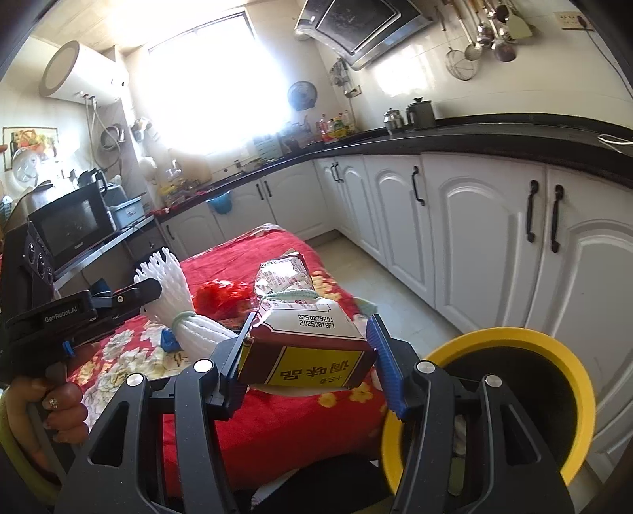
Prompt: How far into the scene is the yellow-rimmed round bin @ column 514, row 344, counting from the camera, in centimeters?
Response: Depth: 23.1cm.

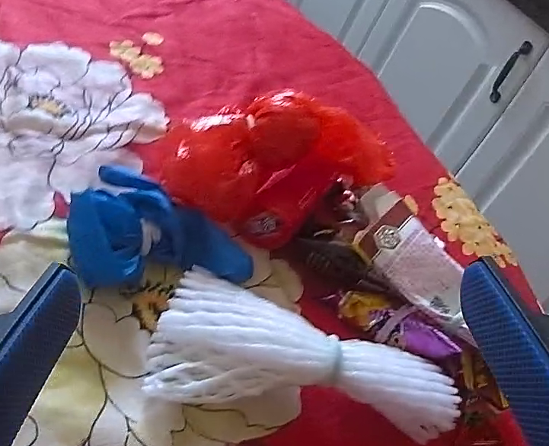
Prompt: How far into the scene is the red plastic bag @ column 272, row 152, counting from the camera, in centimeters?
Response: Depth: 24.2cm.

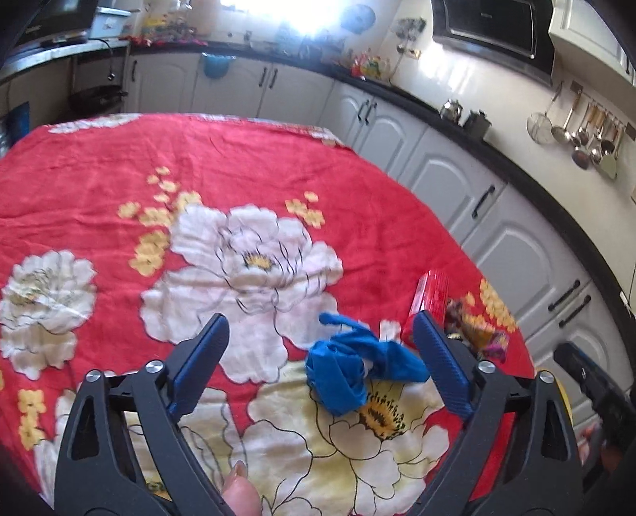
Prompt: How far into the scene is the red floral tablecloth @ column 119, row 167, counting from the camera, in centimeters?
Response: Depth: 21.2cm.

